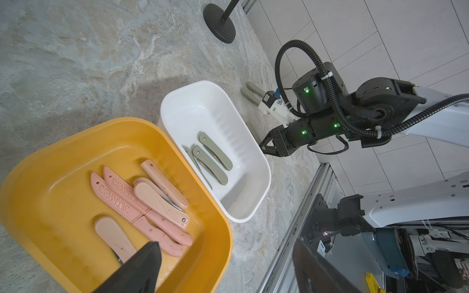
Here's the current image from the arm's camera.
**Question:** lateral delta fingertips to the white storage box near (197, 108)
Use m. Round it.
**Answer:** 0.07 m to the left

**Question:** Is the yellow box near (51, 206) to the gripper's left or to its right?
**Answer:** Left

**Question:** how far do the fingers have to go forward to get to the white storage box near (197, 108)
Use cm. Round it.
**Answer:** 30 cm

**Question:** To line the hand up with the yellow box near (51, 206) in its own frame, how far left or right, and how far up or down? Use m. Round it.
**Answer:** 0.21 m to the left, then 0.05 m down

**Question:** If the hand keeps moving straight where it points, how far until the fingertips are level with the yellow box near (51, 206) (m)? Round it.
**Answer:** 0.08 m

